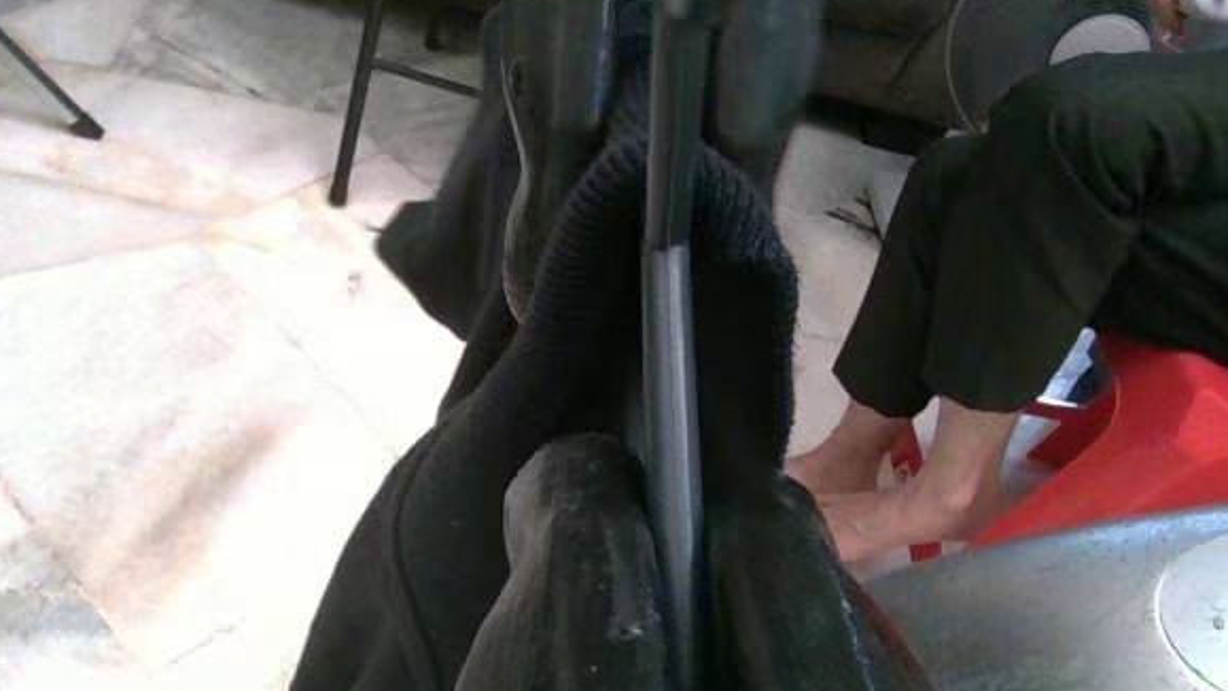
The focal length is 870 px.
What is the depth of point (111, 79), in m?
1.19
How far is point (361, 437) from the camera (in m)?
0.94
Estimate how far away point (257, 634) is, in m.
0.80
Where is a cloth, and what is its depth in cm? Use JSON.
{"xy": [1093, 210], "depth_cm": 65.3}
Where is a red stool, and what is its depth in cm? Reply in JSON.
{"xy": [1159, 444], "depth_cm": 69.3}
